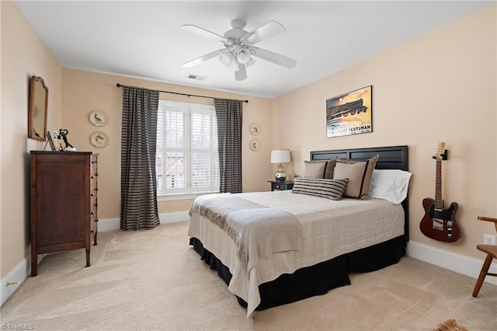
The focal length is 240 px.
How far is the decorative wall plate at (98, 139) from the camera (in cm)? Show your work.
Edges: (89, 139), (108, 139)
Actual span ≈ 31.3 cm
Span in the image = 108 - 89 = 19 px
Distance from the camera = focal length · actual span / span in the image = 240 · 31.3 / 19 = 395.4 cm
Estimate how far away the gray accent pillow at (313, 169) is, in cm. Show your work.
Edges: (303, 169), (325, 169)
Actual span ≈ 31.2 cm
Span in the image = 325 - 303 = 22 px
Distance from the camera = focal length · actual span / span in the image = 240 · 31.2 / 22 = 340.4 cm
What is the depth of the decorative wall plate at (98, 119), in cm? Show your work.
Edges: (88, 118), (107, 118)
Actual span ≈ 31.6 cm
Span in the image = 107 - 88 = 19 px
Distance from the camera = focal length · actual span / span in the image = 240 · 31.6 / 19 = 399.2 cm
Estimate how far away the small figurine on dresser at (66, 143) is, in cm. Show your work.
Edges: (61, 128), (70, 150)
Actual span ≈ 29.7 cm
Span in the image = √((70 - 61)² + (150 - 128)²) = 24 px
Distance from the camera = focal length · actual span / span in the image = 240 · 29.7 / 24 = 297.0 cm
